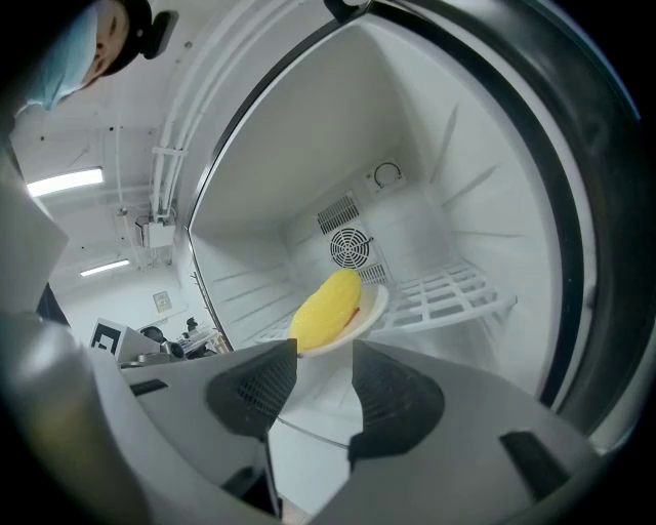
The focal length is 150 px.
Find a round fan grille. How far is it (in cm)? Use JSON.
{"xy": [350, 245], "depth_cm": 30.1}
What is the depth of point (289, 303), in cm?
36.2
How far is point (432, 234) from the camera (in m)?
0.23
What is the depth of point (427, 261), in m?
0.24
